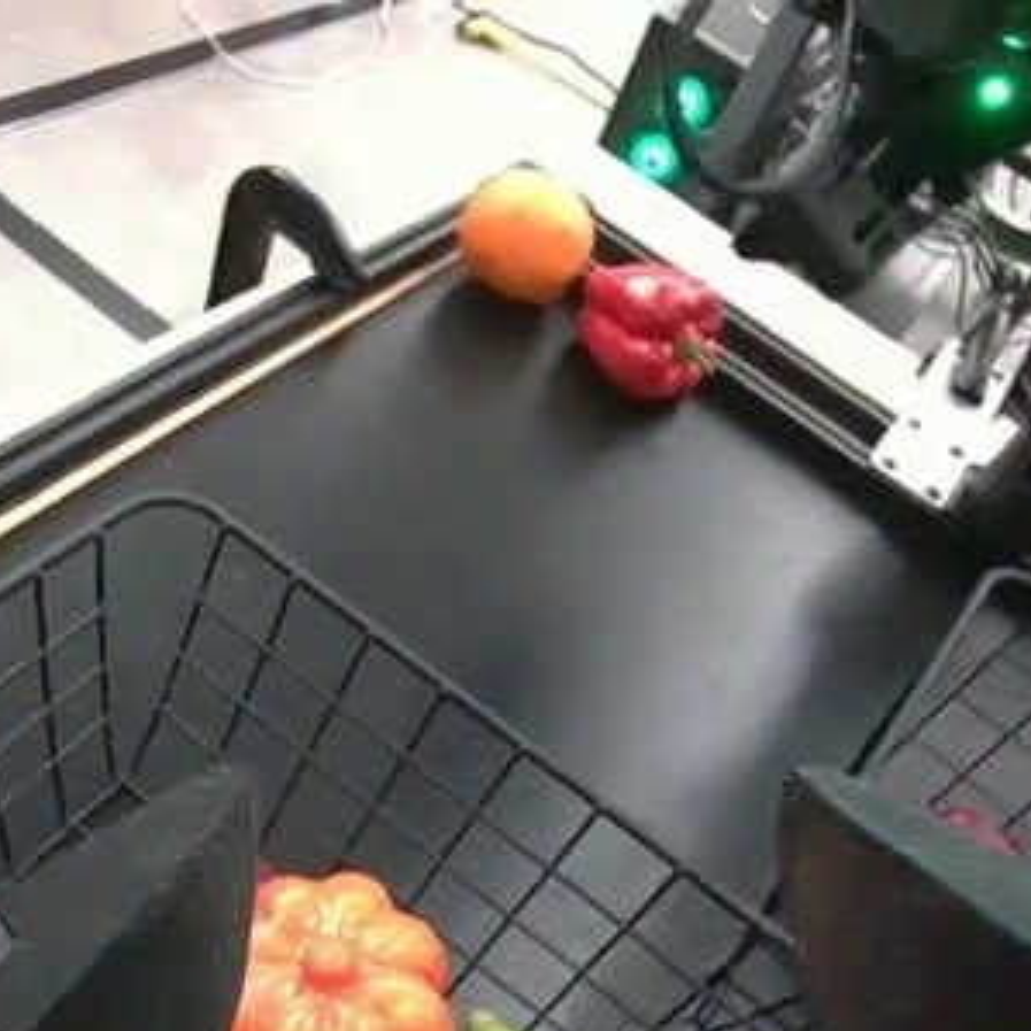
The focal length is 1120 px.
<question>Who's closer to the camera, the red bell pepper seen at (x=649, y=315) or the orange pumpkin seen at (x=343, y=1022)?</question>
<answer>Going with the orange pumpkin.</answer>
